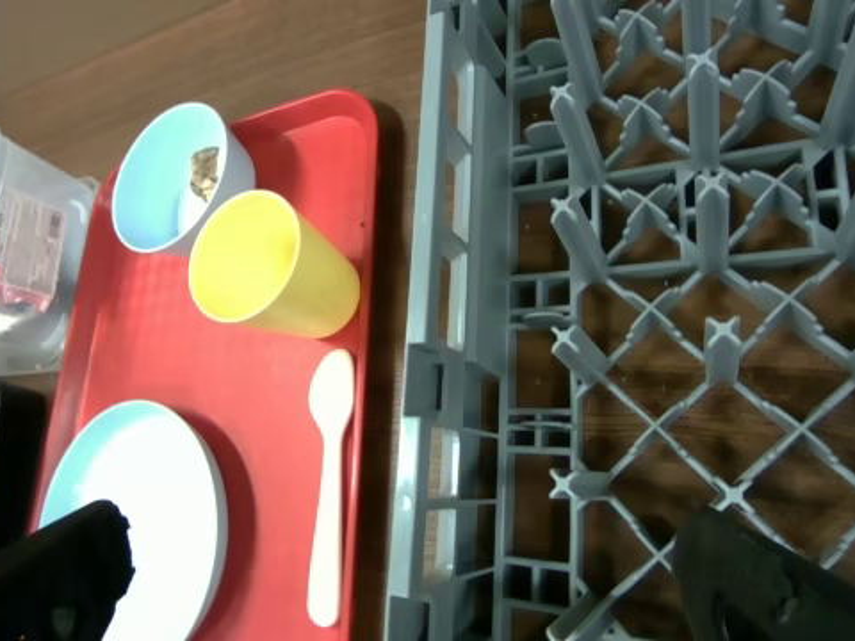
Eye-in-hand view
Would cropping away the right half of this picture keep the part of the red tray at (225, 373) in view? yes
Pushing the red tray at (225, 373) leftward: does that bring it nearer the image centre? no
